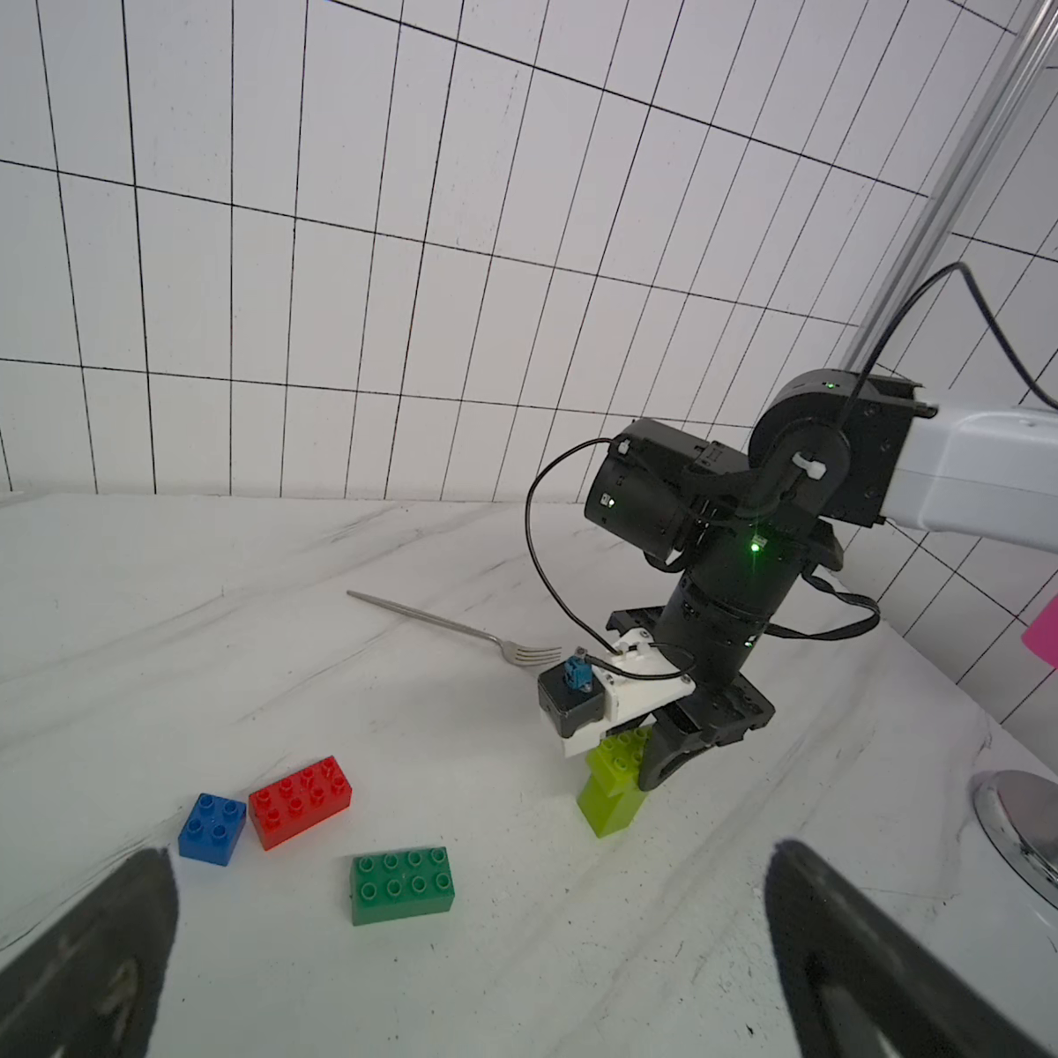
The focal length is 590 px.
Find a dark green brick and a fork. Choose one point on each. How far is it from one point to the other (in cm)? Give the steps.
Dark green brick: at (402, 886), depth: about 36.8 cm
Fork: at (450, 626), depth: about 57.5 cm
Offset across the image: about 12.4 cm
Depth offset = 57.5 - 36.8 = 20.7 cm
Distance = sqrt(offset across the image^2 + depth offset^2) = sqrt(12.4^2 + 20.7^2) = 24.1 cm
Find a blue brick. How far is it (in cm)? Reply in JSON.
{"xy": [213, 829], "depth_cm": 36.5}
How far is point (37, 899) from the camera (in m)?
0.332
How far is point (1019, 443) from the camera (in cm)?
25.6
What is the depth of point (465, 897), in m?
0.391
